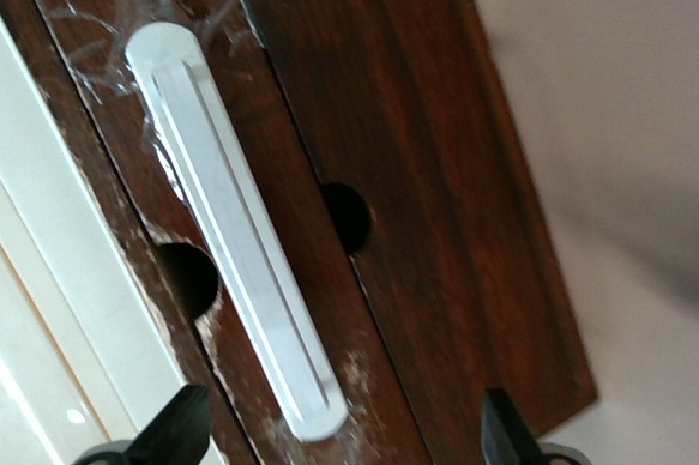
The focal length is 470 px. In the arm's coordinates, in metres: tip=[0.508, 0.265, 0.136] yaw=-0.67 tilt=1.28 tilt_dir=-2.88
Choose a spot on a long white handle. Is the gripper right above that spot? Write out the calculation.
Long white handle: pixel (235, 227)
Where the gripper would land: (659, 205)
Gap right in the image ≈ -0.080 m
Gap up in the image ≈ -0.013 m
Image right, in the arm's axes = (cos(yaw), sin(yaw)) = (cos(-0.67), sin(-0.67)) = (0.784, -0.621)
Image up, in the arm's axes = (-sin(yaw), cos(yaw)) = (0.621, 0.784)
Move = gap right · image right + gap up · image up = -0.080 · (0.784, -0.621) + (-0.013) · (0.621, 0.784) = (-0.071, 0.039) m
Goal = tip + move = (0.508, 0.265) + (-0.071, 0.039) = (0.437, 0.304) m
Length of the move = √((-0.071)² + 0.039²) = 0.081 m
Lined up (within 0.02 m)? 0.081 ≥ 0.02, so no
